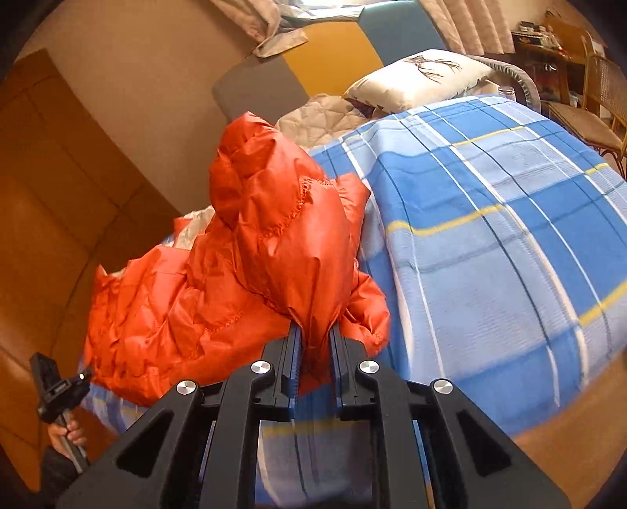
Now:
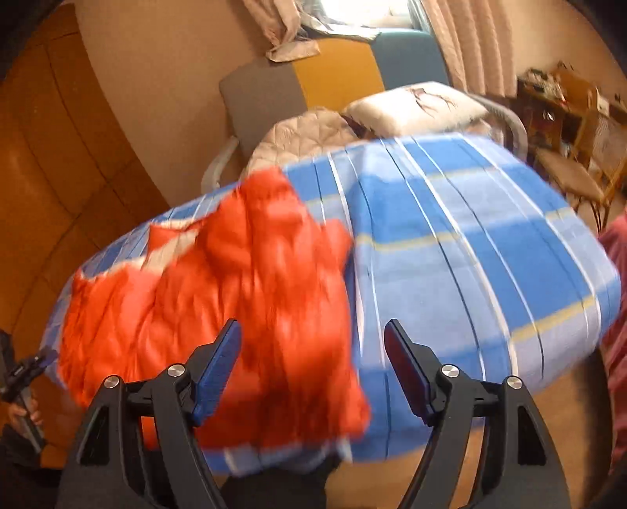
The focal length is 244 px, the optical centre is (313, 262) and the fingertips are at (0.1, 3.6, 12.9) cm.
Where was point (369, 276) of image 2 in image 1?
[412, 268]
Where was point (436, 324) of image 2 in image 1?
[499, 319]
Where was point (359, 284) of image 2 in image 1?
[402, 281]
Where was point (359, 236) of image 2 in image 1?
[391, 223]
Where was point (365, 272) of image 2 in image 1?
[406, 263]
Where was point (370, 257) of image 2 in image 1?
[409, 246]
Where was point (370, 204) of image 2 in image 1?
[398, 185]
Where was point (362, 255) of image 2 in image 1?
[399, 244]
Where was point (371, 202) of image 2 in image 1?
[398, 183]
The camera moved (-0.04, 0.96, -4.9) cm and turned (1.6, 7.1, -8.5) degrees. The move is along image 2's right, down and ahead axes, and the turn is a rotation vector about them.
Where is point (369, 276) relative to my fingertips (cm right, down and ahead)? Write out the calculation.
In image 1: (412, 268)
Lens distortion: too large to triangulate
Depth by eye ≈ 27.0 cm
Right of the camera = (x - centre x) · depth / focal length = (369 - 313) · 27.0 / 244 = 6.2 cm
Down from the camera = (y - centre y) · depth / focal length = (276 - 262) · 27.0 / 244 = 1.5 cm
From the fingertips = (right, down, depth) - fingertips = (6.2, 1.5, 27.0) - (0.1, 3.6, 12.9) = (6.1, -2.1, 14.1) cm
Between the fingers? no
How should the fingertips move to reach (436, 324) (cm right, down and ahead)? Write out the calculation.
In image 1: (499, 319)
Lens distortion: too large to triangulate
Depth by eye ≈ 21.7 cm
Right of the camera ≈ 12.4 cm
Down from the camera ≈ 6.2 cm
From the fingertips = (right, down, depth) - fingertips = (12.4, 6.2, 21.7) - (0.1, 3.6, 12.9) = (12.3, 2.6, 8.8) cm
Between the fingers? no
